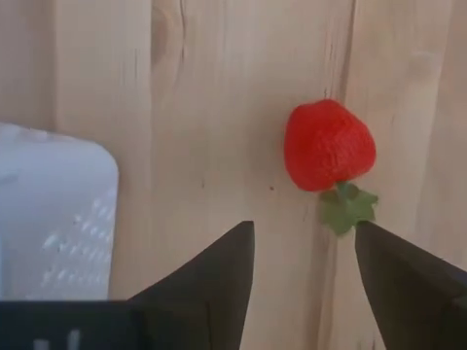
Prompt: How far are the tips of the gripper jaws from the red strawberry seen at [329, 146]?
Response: Estimated at 3.7 cm.

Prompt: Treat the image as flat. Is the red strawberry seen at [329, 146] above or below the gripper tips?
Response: In the image, the red strawberry seen at [329, 146] is above the gripper tips.

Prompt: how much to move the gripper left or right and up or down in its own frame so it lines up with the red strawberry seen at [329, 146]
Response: It's 0.9 cm right and 2.2 cm up in the gripper's frame.

